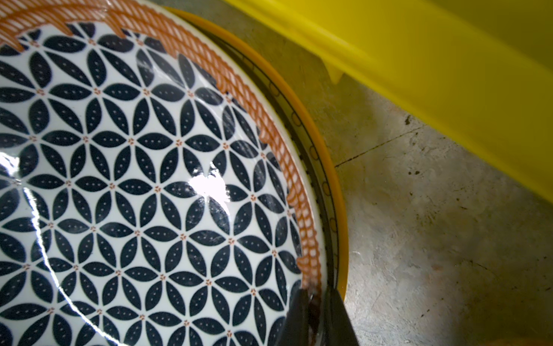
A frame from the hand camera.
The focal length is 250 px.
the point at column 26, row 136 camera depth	0.151 m
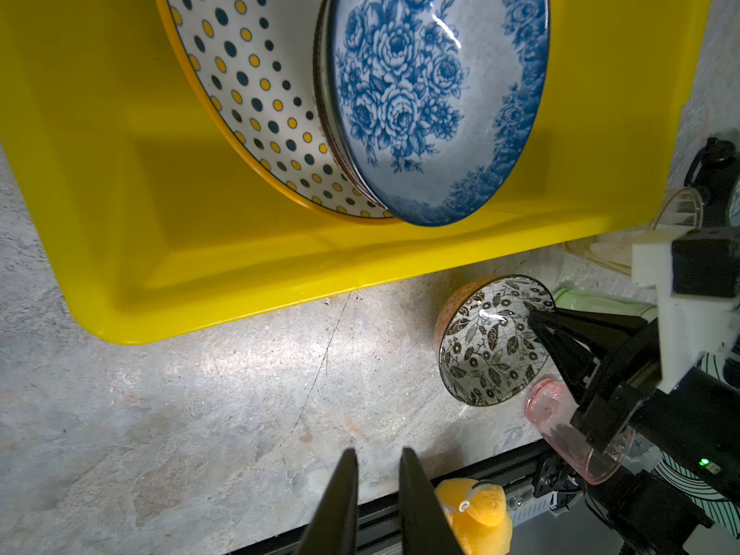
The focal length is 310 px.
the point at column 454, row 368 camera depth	0.292 m
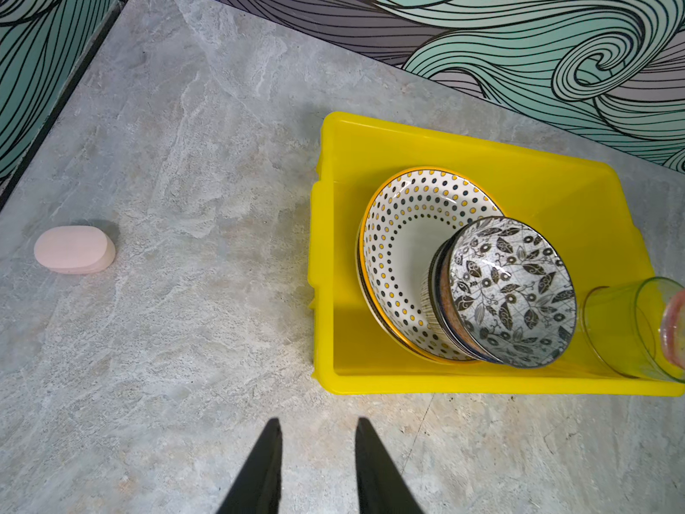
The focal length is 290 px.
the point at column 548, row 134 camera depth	0.533 m
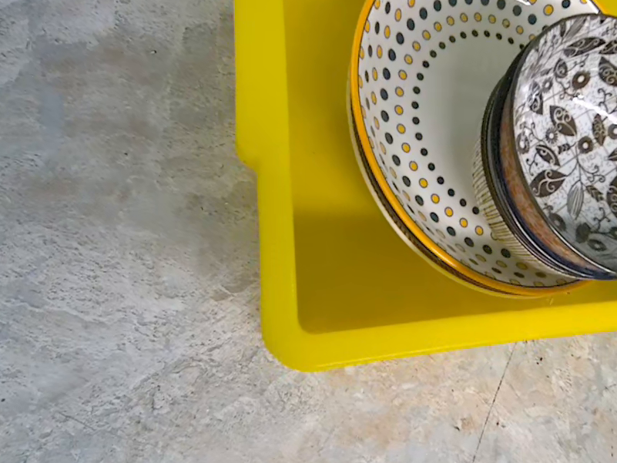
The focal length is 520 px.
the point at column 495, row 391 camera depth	0.301 m
